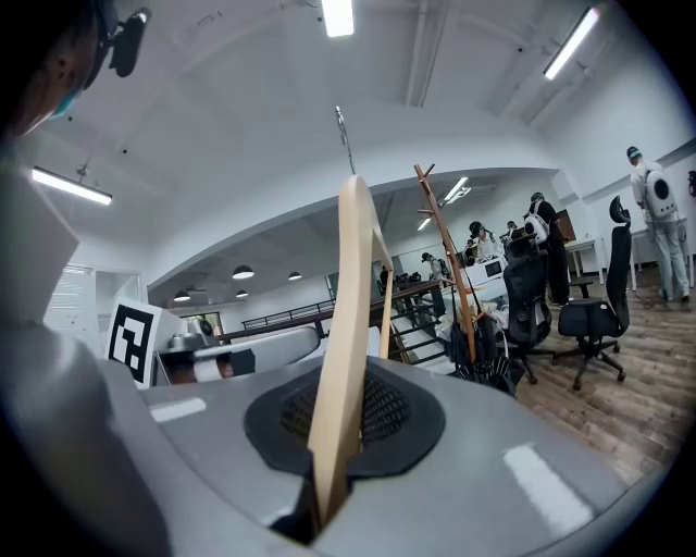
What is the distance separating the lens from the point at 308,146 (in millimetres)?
1691

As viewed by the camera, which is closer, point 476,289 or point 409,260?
point 476,289

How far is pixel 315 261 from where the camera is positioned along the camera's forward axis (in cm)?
675.5

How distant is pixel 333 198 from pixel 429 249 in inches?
236.41

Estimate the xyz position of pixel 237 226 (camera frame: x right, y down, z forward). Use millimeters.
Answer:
(-1367, -585, 1703)

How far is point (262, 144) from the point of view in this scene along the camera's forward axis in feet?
5.466

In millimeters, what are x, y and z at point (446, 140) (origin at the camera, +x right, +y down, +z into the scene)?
(1234, -1746, 1591)

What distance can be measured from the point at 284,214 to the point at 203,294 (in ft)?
17.900

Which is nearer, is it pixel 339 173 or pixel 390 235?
pixel 339 173

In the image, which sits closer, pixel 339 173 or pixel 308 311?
pixel 339 173

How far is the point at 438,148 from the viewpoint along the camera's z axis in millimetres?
1588

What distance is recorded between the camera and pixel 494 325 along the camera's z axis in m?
0.692

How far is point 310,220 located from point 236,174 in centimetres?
295.5

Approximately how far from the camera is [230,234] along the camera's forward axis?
1.704 m

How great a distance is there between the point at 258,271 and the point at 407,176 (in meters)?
6.681

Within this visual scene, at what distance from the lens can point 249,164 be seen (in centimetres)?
169.9

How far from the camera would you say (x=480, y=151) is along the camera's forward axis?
5.015 feet

